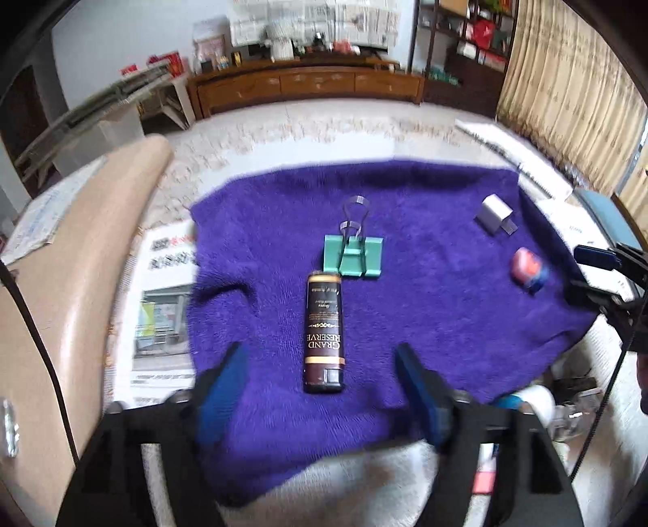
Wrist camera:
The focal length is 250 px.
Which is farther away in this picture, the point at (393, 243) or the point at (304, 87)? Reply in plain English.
The point at (304, 87) is the farther one.

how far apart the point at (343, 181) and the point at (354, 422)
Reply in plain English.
Around 0.192 m.

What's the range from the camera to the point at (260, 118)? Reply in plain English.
About 1.340 m from the camera.

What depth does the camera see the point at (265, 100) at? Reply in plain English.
Roughly 1.450 m from the viewpoint.

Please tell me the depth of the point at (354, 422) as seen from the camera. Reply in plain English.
The depth is 0.103 m.

